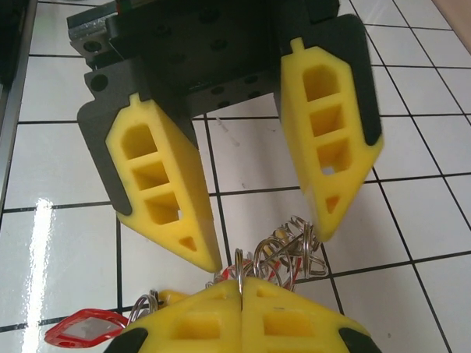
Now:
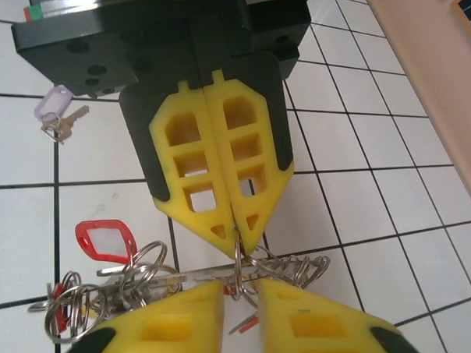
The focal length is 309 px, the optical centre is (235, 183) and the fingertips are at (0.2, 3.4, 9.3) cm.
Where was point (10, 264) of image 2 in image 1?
[78, 277]
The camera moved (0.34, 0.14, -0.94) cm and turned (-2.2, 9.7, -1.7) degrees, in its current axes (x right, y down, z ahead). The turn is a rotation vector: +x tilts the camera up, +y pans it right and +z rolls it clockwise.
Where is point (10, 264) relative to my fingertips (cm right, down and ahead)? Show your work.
In image 1: (78, 277)
Lens distortion: small
With the camera's turn undone = (78, 277) rotated by (2.2, -9.7, 1.7) degrees = (5, 268)
Disparity in x = 5 − 10 = -5 px, too small to triangulate
Depth ≈ 24.5 cm
Right of the camera ≈ -18.1 cm
Down from the camera ≈ 6.5 cm
Offset = (right, down, depth) − fingertips = (-18.1, 6.5, 24.5) − (0.2, 3.4, 9.3) = (-18.3, 3.1, 15.2) cm
Between the fingers? no
